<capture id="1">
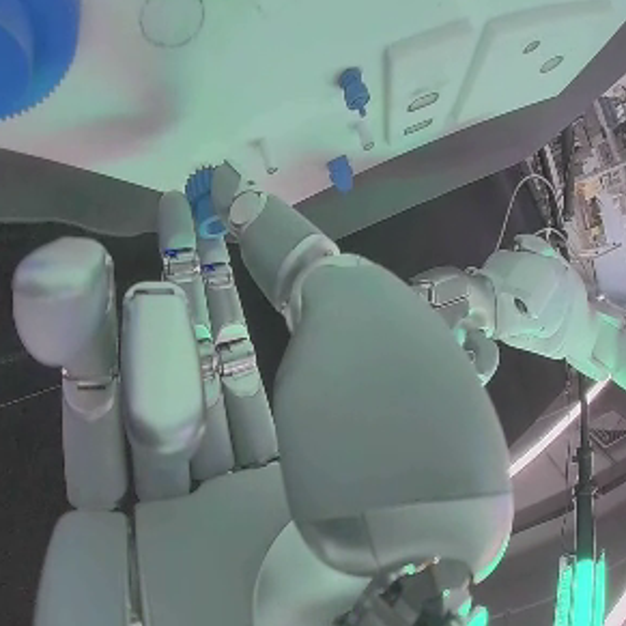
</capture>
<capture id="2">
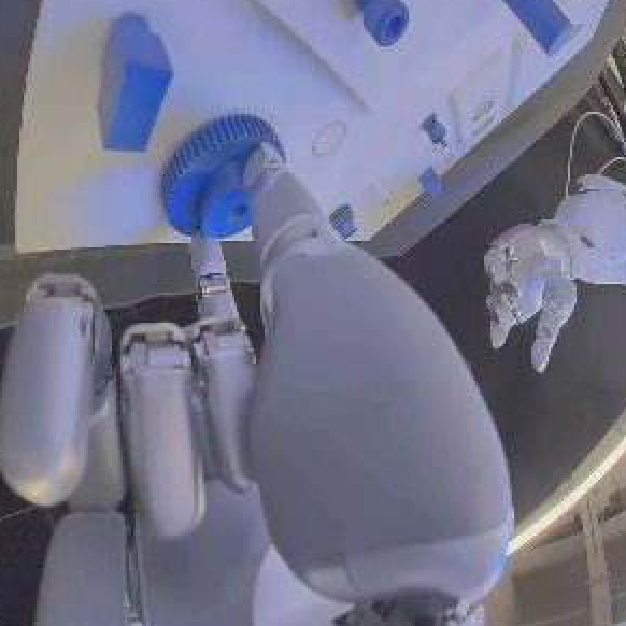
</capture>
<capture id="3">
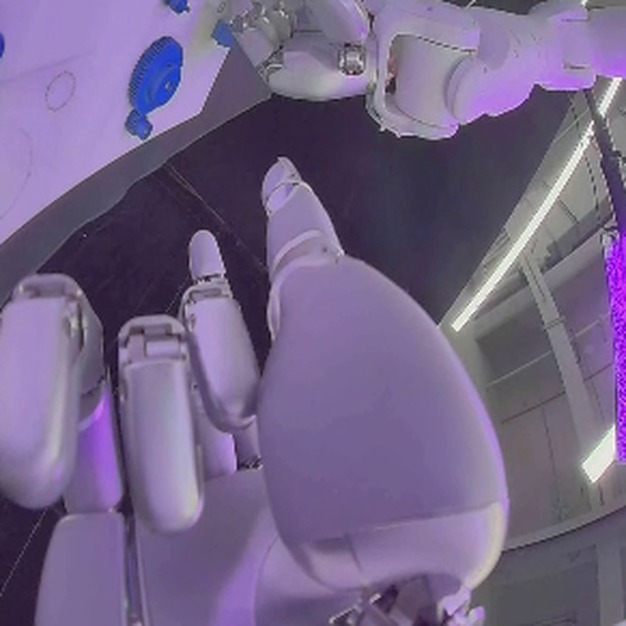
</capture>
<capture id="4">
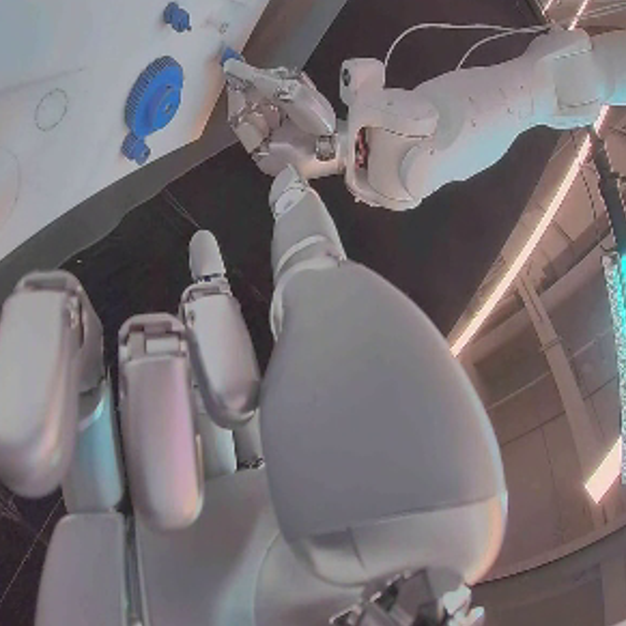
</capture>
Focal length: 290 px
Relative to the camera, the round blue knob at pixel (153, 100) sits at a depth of 18 centimetres.
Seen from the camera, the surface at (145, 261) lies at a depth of 71 centimetres.
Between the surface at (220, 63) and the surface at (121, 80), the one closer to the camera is the surface at (121, 80).
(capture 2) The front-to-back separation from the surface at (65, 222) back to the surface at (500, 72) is 8 centimetres.
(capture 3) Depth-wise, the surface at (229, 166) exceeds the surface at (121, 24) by 73 centimetres.
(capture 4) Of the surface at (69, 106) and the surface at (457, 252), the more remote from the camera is the surface at (457, 252).
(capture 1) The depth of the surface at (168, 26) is 7 centimetres.
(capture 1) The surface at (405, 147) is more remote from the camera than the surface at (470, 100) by 8 centimetres.
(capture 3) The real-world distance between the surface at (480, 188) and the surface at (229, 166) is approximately 104 centimetres.
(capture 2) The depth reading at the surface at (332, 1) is 7 centimetres.
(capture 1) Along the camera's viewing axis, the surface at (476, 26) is 12 centimetres out.
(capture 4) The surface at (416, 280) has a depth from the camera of 120 centimetres.
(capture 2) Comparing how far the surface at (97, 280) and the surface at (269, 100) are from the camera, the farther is the surface at (97, 280).
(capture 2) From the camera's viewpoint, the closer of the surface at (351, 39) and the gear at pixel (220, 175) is the surface at (351, 39).
